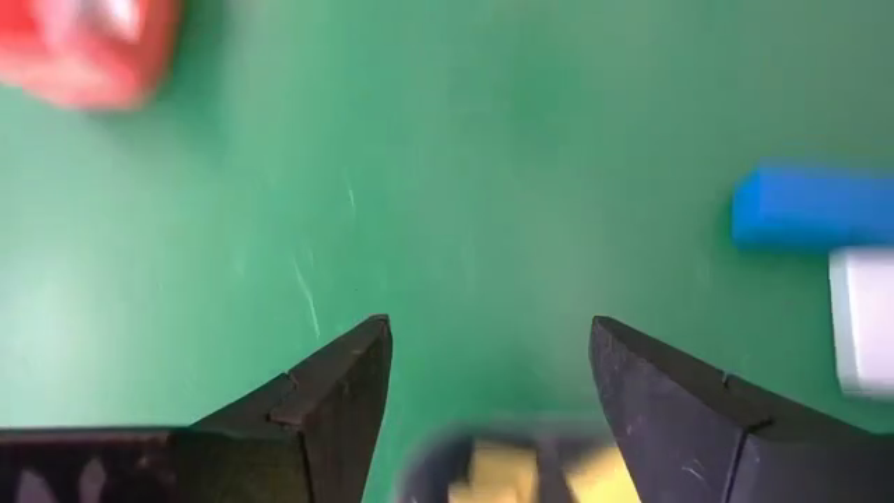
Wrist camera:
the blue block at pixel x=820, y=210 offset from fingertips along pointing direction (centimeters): 10
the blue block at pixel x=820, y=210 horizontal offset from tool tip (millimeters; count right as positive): +157
